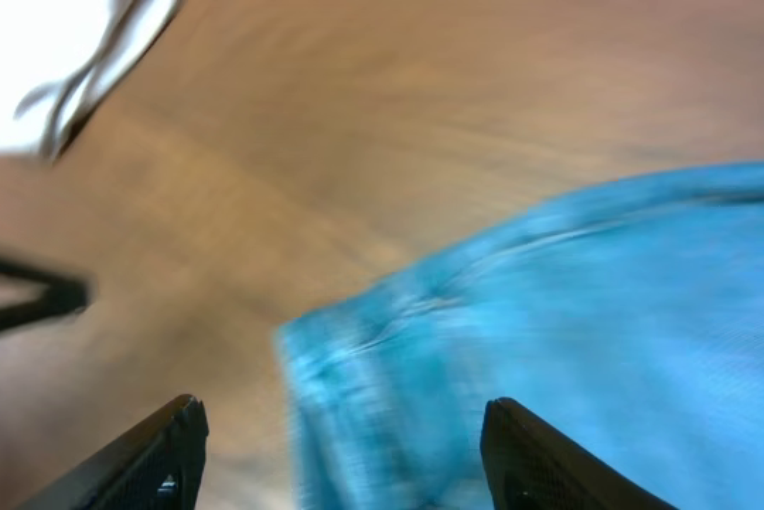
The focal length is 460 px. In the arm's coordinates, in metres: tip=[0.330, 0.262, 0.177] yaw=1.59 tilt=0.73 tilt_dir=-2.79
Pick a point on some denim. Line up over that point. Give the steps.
Denim: pixel (573, 326)
Where the gripper would land: (425, 391)
Offset right in the image ≈ 0.071 m
Offset up in the image ≈ 0.031 m
Image right, in the arm's axes = (cos(yaw), sin(yaw)) = (cos(1.59), sin(1.59)) = (-0.019, 1.000)
Image up, in the arm's axes = (-sin(yaw), cos(yaw)) = (-1.000, -0.019)
Move = offset right × image right + offset up × image up = 0.071 × (-0.019, 1.000) + 0.031 × (-1.000, -0.019) = (-0.032, 0.070) m
New position = tip + move = (0.330, 0.262) + (-0.032, 0.070) = (0.298, 0.332) m
Length of the move = √((-0.032)² + 0.070²) = 0.077 m
Lined up before the move (within 0.02 m)? 0.077 ≥ 0.02, so no
